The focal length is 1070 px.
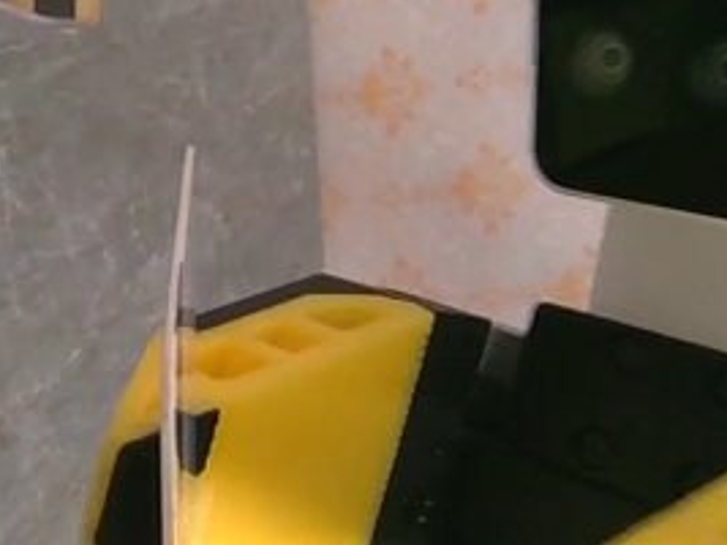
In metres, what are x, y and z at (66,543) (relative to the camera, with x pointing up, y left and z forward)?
(-0.109, 0.119, 0.414)

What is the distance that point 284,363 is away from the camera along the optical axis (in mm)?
151

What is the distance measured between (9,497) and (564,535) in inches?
10.48

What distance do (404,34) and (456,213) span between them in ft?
0.41

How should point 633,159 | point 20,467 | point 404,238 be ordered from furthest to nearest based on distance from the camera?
point 404,238 → point 20,467 → point 633,159

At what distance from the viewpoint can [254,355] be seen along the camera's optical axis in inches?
5.99

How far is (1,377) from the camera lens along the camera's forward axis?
377 millimetres

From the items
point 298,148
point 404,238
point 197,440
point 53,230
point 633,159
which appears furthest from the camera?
point 404,238

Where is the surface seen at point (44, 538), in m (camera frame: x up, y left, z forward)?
(-0.104, 0.123, 0.399)

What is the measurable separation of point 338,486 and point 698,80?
0.245 ft

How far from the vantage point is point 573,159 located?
0.17 metres

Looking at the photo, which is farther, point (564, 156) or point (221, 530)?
point (564, 156)

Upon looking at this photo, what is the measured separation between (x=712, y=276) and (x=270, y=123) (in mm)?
488

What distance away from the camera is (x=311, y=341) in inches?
6.27

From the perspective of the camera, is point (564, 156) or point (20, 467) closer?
point (564, 156)

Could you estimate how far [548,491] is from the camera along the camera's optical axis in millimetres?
174

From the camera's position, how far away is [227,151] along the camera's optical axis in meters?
0.57

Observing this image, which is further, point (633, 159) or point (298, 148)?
point (298, 148)

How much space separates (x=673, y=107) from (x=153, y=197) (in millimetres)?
365

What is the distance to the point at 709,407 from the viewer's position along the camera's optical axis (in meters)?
0.16

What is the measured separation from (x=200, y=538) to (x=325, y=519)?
1.03 inches

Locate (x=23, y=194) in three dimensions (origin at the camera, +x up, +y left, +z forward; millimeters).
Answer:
(30, 129, 395)

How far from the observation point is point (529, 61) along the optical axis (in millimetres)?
724
